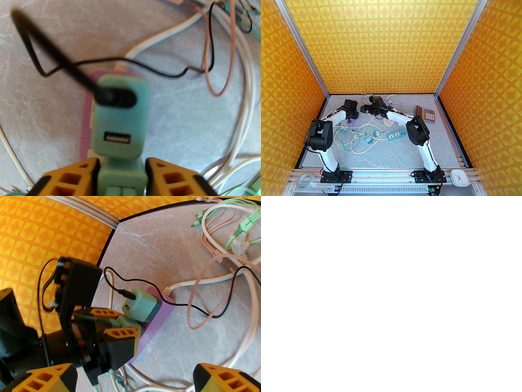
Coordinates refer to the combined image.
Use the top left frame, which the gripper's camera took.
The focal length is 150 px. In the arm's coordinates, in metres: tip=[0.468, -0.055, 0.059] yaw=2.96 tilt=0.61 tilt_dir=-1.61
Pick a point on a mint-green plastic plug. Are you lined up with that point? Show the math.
Mint-green plastic plug: pixel (121, 174)
Where the gripper would land if it went straight down: (110, 155)
Error right in the image ≈ 0.008 m
Error up in the image ≈ 0.001 m
Image right, in the arm's axes = (cos(yaw), sin(yaw)) = (cos(2.96), sin(2.96)) = (-0.984, 0.181)
Image up, in the arm's axes = (-sin(yaw), cos(yaw)) = (-0.181, -0.984)
Move = error right · image right + error up · image up = 0.008 · (-0.984, 0.181) + 0.001 · (-0.181, -0.984) = (-0.008, 0.000) m
New position = tip + move = (0.468, -0.055) + (-0.008, 0.000) = (0.460, -0.055) m
Distance to move = √((-0.008)² + 0.000²) = 0.008 m
Lined up (within 0.02 m)? 0.008 < 0.02, so yes
